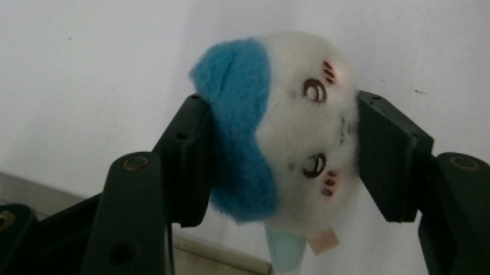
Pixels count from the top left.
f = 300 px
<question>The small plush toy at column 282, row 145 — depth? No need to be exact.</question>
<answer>about 0.07 meters</answer>
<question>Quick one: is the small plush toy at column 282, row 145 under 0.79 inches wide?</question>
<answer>no</answer>
